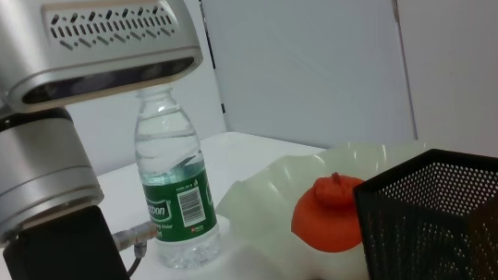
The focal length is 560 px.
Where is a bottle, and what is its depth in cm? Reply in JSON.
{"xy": [171, 164], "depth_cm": 49.1}
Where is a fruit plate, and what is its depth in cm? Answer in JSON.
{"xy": [257, 205], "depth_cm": 52.4}
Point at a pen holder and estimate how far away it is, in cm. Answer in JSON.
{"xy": [433, 214], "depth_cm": 27.3}
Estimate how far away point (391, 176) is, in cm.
33.4
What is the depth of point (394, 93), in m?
0.640
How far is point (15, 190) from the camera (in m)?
0.263
